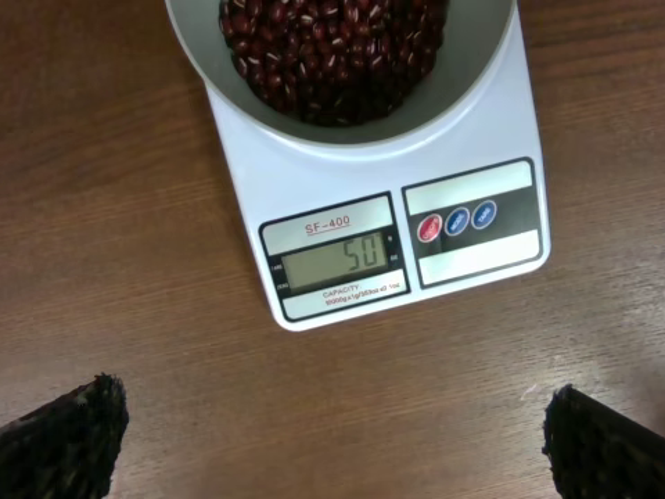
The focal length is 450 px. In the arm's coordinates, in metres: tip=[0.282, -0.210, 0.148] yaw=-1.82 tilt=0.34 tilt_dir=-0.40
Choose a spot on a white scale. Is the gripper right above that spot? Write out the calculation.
White scale: pixel (391, 226)
Going straight down, the gripper lands at: (327, 282)
Error right in the image ≈ 0.032 m
Error up in the image ≈ 0.030 m
Image right, in the arm's axes = (cos(yaw), sin(yaw)) = (cos(-1.82), sin(-1.82)) = (-0.247, -0.969)
Image up, in the arm's axes = (-sin(yaw), cos(yaw)) = (0.969, -0.247)
Move = error right · image right + error up · image up = 0.032 · (-0.247, -0.969) + 0.030 · (0.969, -0.247) = (0.021, -0.038) m
New position = tip + move = (0.282, -0.210) + (0.021, -0.038) = (0.303, -0.248) m
Length of the move = √(0.021² + (-0.038)²) = 0.043 m
Lined up (within 0.02 m)? 0.043 ≥ 0.02, so no
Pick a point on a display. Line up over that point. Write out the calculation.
Display: pixel (351, 257)
Going straight down, the gripper lands at: (327, 282)
Error right in the image ≈ 0.012 m
Error up in the image ≈ 0.013 m
Image right, in the arm's axes = (cos(yaw), sin(yaw)) = (cos(-1.82), sin(-1.82)) = (-0.247, -0.969)
Image up, in the arm's axes = (-sin(yaw), cos(yaw)) = (0.969, -0.247)
Move = error right · image right + error up · image up = 0.012 · (-0.247, -0.969) + 0.013 · (0.969, -0.247) = (0.010, -0.015) m
New position = tip + move = (0.282, -0.210) + (0.010, -0.015) = (0.292, -0.225) m
Length of the move = √(0.010² + (-0.015)²) = 0.018 m
Lined up before moving (within 0.02 m)? 0.018 < 0.02, so yes
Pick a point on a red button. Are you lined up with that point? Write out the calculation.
Red button: pixel (431, 226)
Going straight down, the gripper lands at: (327, 282)
Error right in the image ≈ 0.052 m
Error up in the image ≈ 0.030 m
Image right, in the arm's axes = (cos(yaw), sin(yaw)) = (cos(-1.82), sin(-1.82)) = (-0.247, -0.969)
Image up, in the arm's axes = (-sin(yaw), cos(yaw)) = (0.969, -0.247)
Move = error right · image right + error up · image up = 0.052 · (-0.247, -0.969) + 0.030 · (0.969, -0.247) = (0.016, -0.058) m
New position = tip + move = (0.282, -0.210) + (0.016, -0.058) = (0.298, -0.268) m
Length of the move = √(0.016² + (-0.058)²) = 0.060 m
Lined up (within 0.02 m)? 0.060 ≥ 0.02, so no
